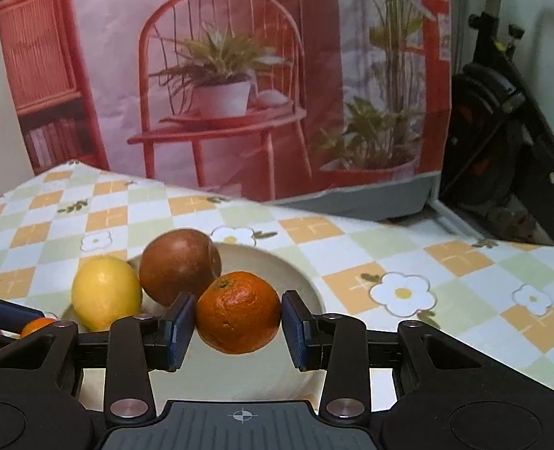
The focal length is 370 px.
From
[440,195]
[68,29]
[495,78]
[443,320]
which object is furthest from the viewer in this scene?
[440,195]

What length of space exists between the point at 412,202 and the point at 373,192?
185mm

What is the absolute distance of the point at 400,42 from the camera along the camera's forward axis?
91.3 centimetres

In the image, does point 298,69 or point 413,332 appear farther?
point 298,69

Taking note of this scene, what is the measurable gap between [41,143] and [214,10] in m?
0.538

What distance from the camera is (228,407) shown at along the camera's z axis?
0.056 meters

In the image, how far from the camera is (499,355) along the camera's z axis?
0.714 ft

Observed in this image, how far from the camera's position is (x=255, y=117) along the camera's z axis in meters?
0.912

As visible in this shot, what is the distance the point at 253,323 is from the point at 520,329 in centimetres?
22.7

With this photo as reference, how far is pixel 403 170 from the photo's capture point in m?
1.122

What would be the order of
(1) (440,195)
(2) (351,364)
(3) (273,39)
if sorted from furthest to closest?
(1) (440,195)
(3) (273,39)
(2) (351,364)

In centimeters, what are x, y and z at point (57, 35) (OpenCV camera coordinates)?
(-49.7, -43.9, 65.4)

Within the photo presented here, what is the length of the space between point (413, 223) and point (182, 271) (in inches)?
45.19

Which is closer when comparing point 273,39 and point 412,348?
point 412,348

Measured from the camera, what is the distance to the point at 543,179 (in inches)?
33.20

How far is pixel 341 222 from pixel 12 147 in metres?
1.144

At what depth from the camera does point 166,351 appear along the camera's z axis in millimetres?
98

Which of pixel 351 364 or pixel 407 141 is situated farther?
pixel 407 141

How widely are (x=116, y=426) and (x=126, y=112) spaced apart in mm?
883

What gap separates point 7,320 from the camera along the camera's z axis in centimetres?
17.2

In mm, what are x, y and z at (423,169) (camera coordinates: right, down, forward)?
(488, -179, 1145)

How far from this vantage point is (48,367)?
0.209 feet

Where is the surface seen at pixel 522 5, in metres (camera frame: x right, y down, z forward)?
(0.920, -0.773, 0.930)
